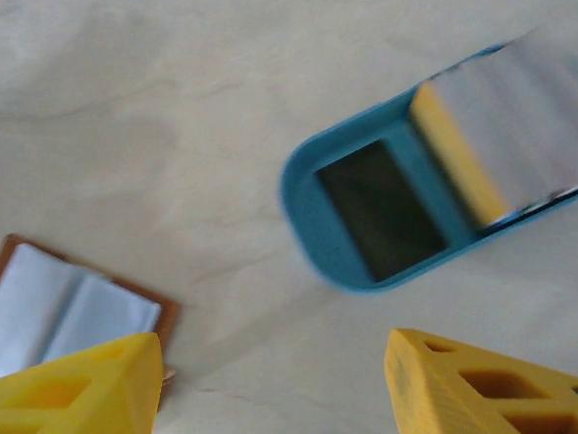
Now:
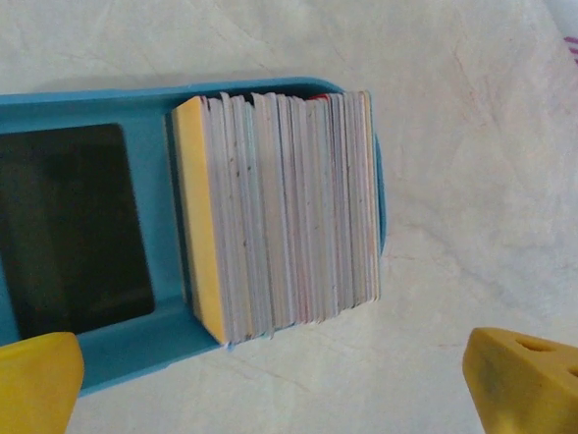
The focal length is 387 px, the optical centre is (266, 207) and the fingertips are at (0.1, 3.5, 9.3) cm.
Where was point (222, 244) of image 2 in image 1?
[476, 147]
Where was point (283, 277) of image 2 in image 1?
[533, 153]
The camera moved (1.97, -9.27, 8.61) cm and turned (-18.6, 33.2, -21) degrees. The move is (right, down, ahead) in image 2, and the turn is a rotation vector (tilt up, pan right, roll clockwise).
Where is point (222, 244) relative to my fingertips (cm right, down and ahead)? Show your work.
Same point in image 1: (476, 147)
Lens distortion: small
With the camera's turn undone = (476, 147) rotated by (18.6, -33.2, 21) degrees = (272, 63)
Shift in y = 63 - 244 = -181 px
Pixels from centre = 63 - 207 = -144 px
Depth = (focal length × move down - pixels from centre × move ahead) / shift = (387 × (-9.27) - (-144) × 8.61) / (-181) = (-3587.49 - (-1239.84)) / (-181) = -2347.65 / (-181) = 13.0 cm
Right of the camera = (x - centre x) × depth / focal length = (222 - 266) × 13.0 / 387 = -1.5 cm
Down from the camera = (y - centre y) × depth / focal length = (244 - 207) × 13.0 / 387 = 1.2 cm
Offset = (right, down, depth) - fingertips = (-1.5, 1.2, 13.0) - (0.1, 3.5, 9.3) = (-1.6, -2.3, 3.7) cm
If I closed now, would that point be between the fingertips? no
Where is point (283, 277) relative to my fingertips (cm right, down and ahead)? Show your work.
Same point in image 1: (533, 153)
Lens distortion: small
With the camera's turn undone = (533, 153) rotated by (18.6, -33.2, 21) degrees = (308, 90)
Shift in y = 90 - 277 = -187 px
Pixels from centre = 90 - 207 = -117 px
Depth = (focal length × move down - pixels from centre × move ahead) / shift = (387 × (-9.27) - (-117) × 8.61) / (-187) = (-3587.49 - (-1007.37)) / (-187) = -2580.12 / (-187) = 13.8 cm
Right of the camera = (x - centre x) × depth / focal length = (283 - 266) × 13.8 / 387 = 0.6 cm
Down from the camera = (y - centre y) × depth / focal length = (277 - 207) × 13.8 / 387 = 2.5 cm
Offset = (right, down, depth) - fingertips = (0.6, 2.5, 13.8) - (0.1, 3.5, 9.3) = (0.5, -1.0, 4.5) cm
If I closed now, would that point be between the fingertips? no
